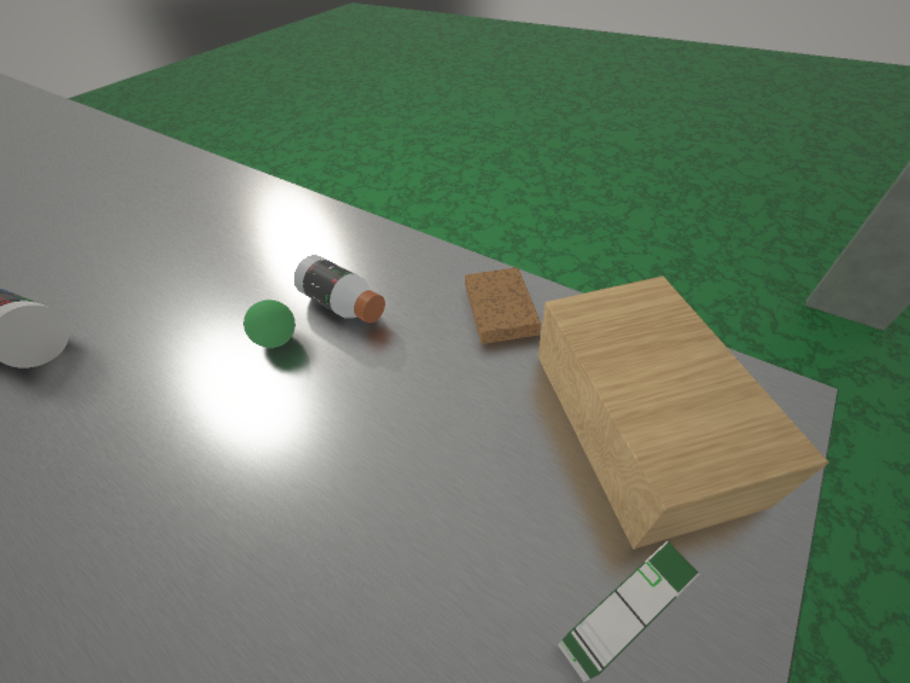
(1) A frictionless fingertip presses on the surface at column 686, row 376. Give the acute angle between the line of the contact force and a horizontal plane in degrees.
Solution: 90°
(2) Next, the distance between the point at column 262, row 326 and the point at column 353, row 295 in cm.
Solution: 8.7 centimetres
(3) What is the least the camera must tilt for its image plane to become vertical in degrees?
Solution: 48°
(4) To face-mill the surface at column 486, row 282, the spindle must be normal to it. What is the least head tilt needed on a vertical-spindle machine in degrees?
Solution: 0°
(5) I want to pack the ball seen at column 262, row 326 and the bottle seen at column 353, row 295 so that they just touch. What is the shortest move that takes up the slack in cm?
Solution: 2.7 centimetres
